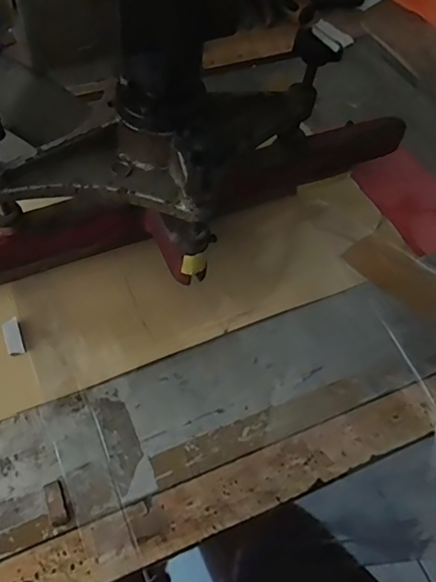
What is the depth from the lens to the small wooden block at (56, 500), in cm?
31.2
